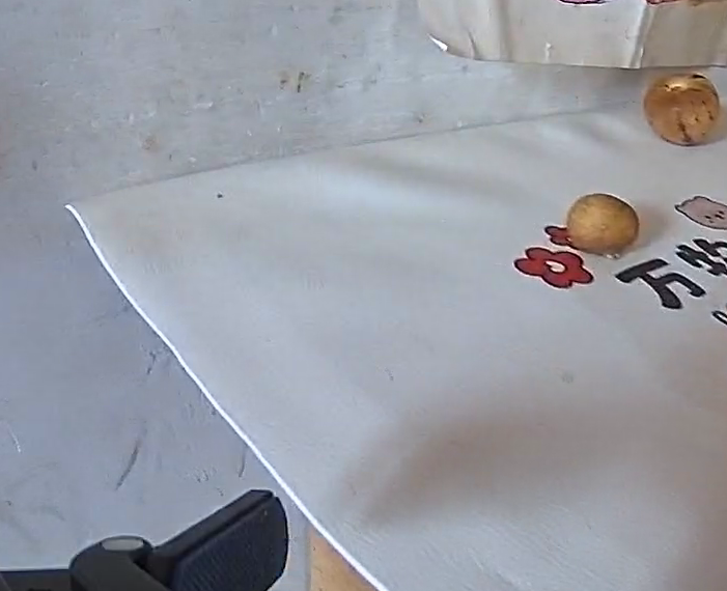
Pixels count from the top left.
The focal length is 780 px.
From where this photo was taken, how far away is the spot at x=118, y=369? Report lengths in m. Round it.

roughly 0.37 meters

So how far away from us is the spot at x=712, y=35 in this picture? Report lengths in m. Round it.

roughly 0.51 meters

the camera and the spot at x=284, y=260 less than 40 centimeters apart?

yes

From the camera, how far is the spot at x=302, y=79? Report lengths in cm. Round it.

roughly 35 centimeters

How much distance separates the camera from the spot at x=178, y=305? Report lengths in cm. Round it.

roughly 26 centimeters

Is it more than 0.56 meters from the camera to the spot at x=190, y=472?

no

